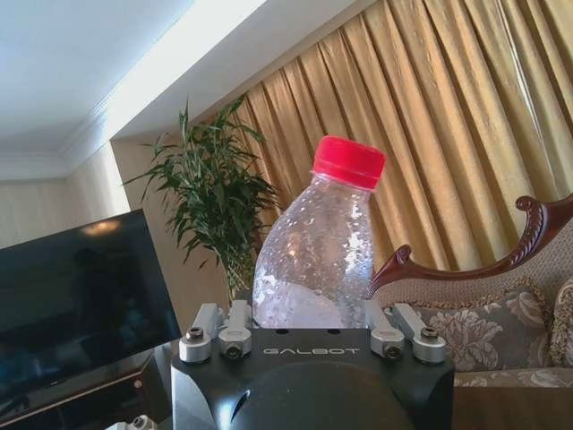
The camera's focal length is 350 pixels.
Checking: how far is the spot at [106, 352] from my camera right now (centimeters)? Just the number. 223.6
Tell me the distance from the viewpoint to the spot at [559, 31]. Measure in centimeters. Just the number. 174.1
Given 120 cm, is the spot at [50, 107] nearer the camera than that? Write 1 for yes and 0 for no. 0
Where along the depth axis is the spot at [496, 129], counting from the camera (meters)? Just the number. 1.905
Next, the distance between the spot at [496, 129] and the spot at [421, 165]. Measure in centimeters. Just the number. 44.0
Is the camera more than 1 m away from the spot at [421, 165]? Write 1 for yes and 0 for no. 1
